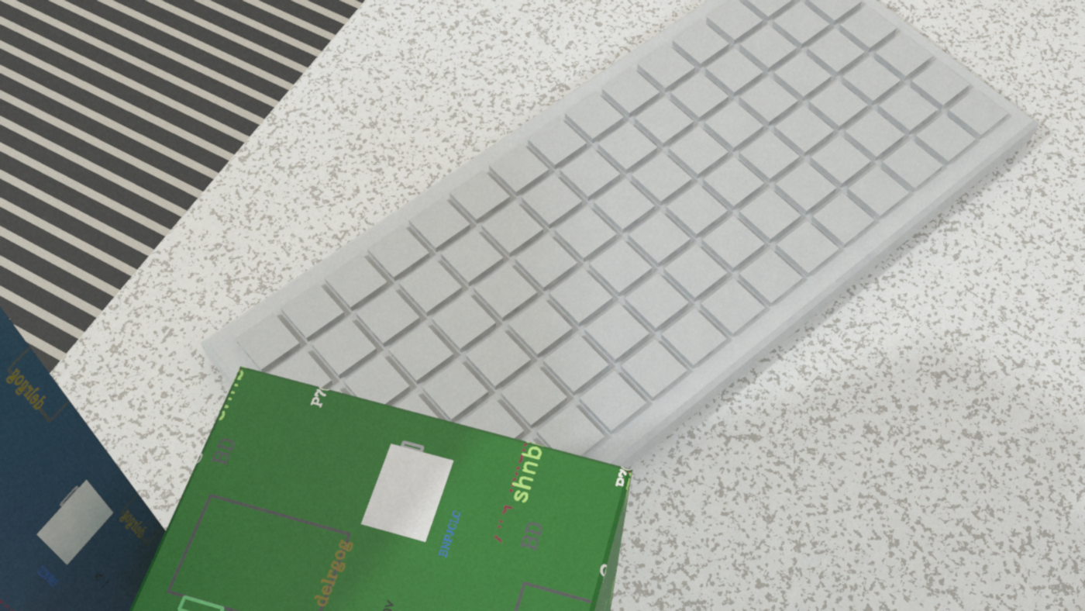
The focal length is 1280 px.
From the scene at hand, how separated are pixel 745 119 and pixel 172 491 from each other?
0.823 feet

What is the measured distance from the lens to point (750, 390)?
454mm

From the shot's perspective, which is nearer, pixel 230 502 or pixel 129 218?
pixel 230 502

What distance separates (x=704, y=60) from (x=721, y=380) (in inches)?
5.48

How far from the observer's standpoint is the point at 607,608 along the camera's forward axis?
0.870 ft

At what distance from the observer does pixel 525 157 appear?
48.4 cm

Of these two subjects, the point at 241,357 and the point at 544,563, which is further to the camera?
the point at 241,357

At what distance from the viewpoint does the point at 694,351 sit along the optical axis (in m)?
0.443

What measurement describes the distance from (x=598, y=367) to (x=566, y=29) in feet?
0.553

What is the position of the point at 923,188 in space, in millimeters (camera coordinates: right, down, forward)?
(143, -44, 481)

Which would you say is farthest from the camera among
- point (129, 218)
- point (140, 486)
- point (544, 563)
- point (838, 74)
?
point (129, 218)

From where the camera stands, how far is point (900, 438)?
445 millimetres

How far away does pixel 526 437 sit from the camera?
0.430m

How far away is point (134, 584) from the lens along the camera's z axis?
0.259m

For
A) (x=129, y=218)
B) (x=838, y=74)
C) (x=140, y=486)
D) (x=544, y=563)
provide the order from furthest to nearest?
(x=129, y=218) → (x=838, y=74) → (x=140, y=486) → (x=544, y=563)

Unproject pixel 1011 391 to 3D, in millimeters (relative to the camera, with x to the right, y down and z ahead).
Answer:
(166, 31, 454)

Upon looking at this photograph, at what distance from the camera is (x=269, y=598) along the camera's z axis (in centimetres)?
20.8

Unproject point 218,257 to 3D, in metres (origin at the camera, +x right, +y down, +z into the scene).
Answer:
(-0.122, -0.018, 0.482)

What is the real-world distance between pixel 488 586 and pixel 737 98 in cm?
33.1

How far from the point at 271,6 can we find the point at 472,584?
1.557 metres

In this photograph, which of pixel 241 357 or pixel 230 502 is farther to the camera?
pixel 241 357

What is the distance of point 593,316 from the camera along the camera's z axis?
453 mm

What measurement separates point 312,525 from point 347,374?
0.230 metres
